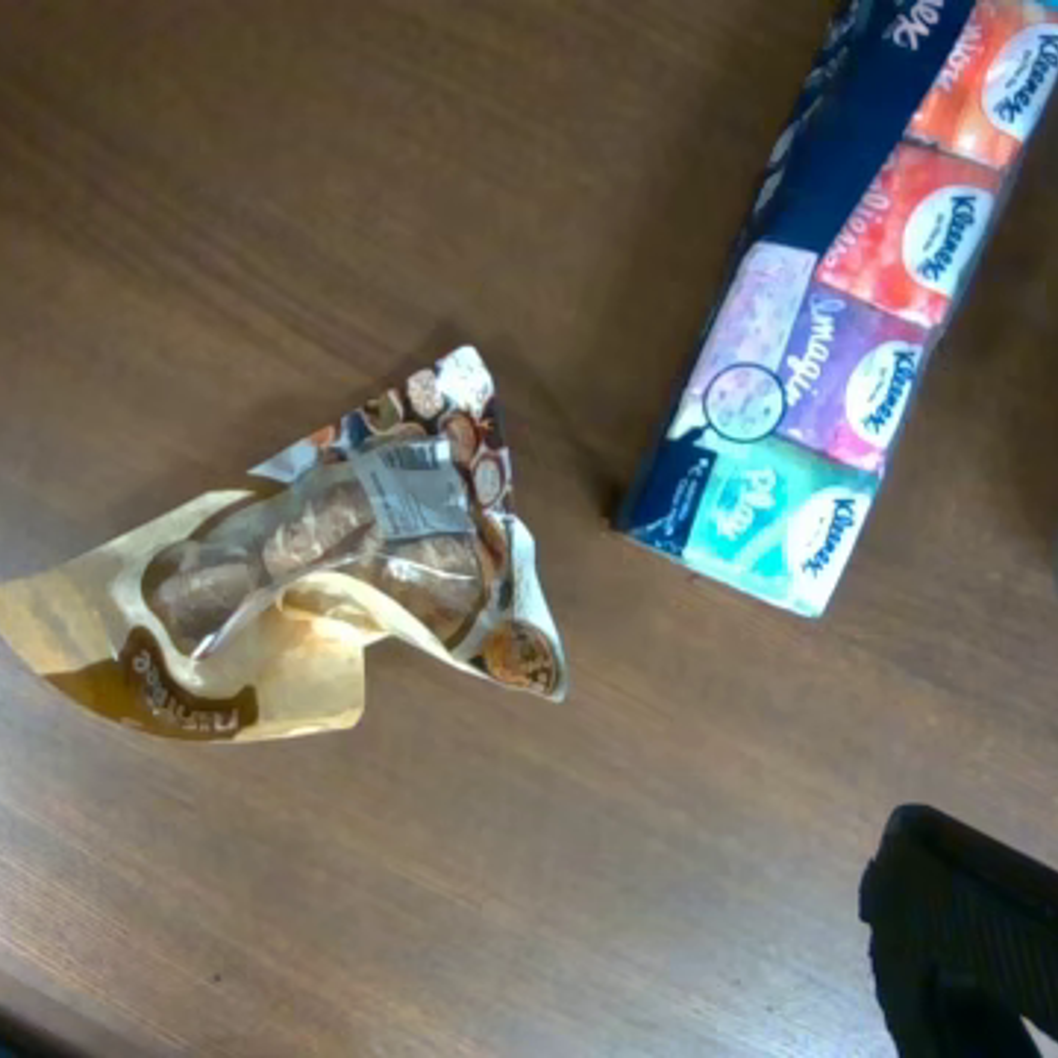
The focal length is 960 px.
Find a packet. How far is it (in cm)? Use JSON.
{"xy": [201, 630], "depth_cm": 35.3}
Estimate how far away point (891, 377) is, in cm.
32.2
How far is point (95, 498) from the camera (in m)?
0.399
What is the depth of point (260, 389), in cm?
39.2
